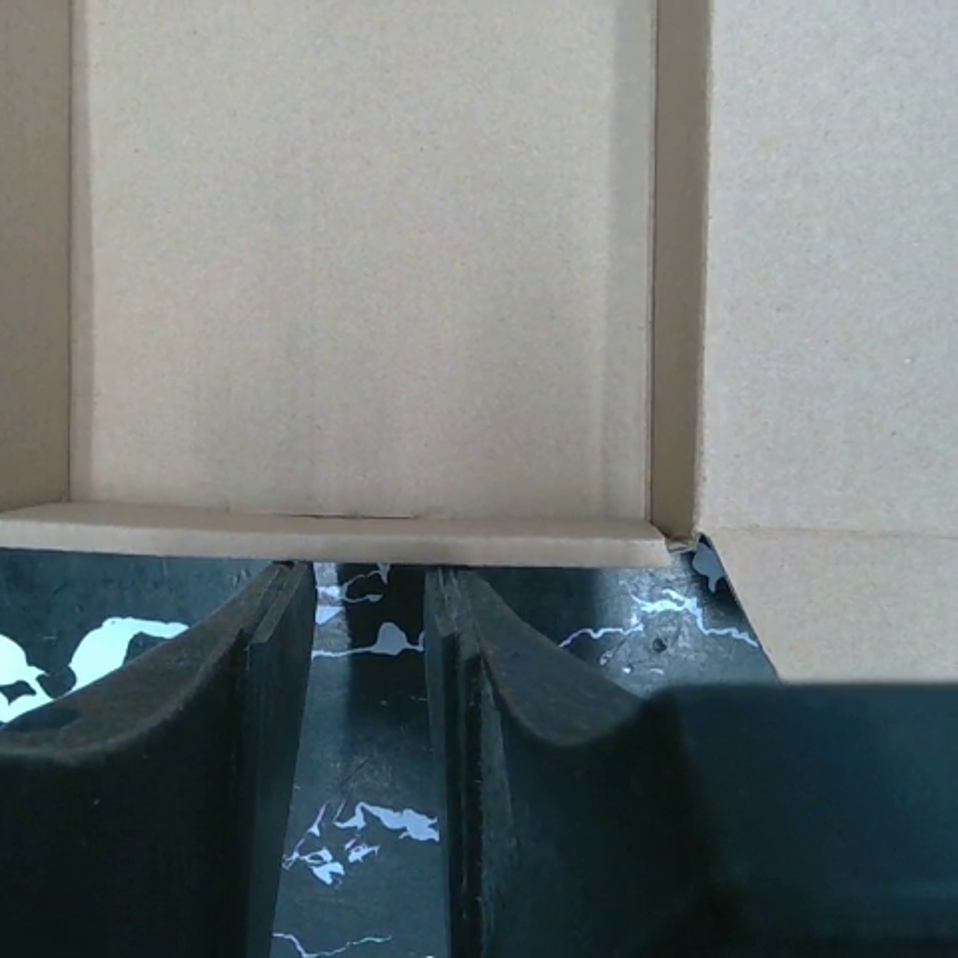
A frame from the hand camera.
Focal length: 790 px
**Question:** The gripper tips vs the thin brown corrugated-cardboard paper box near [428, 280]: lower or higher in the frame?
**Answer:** The gripper tips are lower in the frame.

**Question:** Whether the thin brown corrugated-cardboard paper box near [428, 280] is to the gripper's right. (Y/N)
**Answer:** Y

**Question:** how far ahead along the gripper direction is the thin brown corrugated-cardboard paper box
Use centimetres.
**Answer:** 5.6 centimetres from the fingertips.

